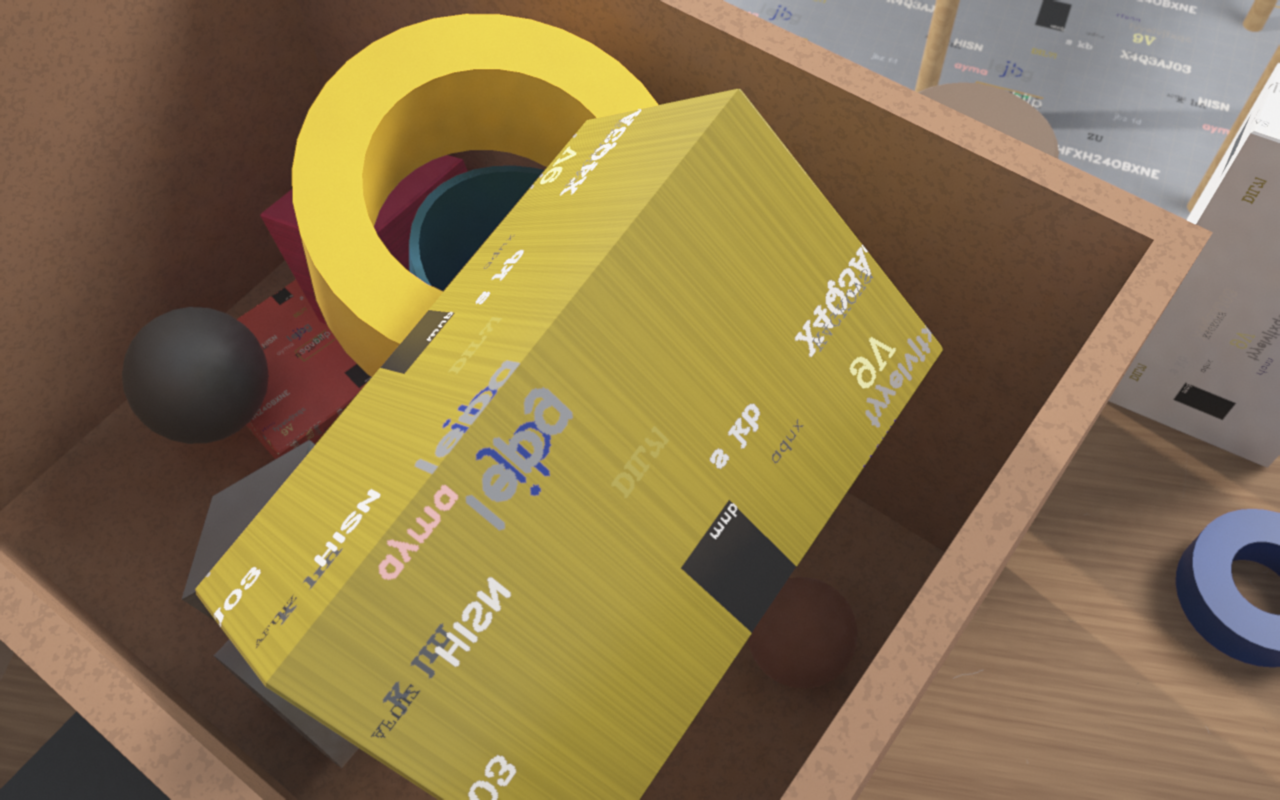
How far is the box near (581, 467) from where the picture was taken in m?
0.243 meters
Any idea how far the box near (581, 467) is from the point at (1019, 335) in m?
0.178 meters
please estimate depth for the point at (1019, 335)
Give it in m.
0.358 meters
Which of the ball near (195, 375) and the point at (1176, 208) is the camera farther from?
The point at (1176, 208)
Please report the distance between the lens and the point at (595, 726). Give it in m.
0.252 meters
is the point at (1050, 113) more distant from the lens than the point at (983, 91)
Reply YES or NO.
YES
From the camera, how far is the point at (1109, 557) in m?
0.487 meters
